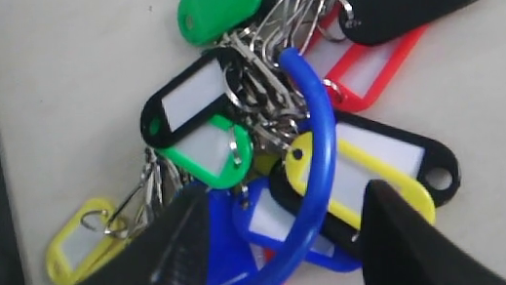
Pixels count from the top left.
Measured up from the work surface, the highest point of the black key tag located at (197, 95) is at 2.4 cm.
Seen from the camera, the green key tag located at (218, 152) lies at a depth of 15.6 cm.
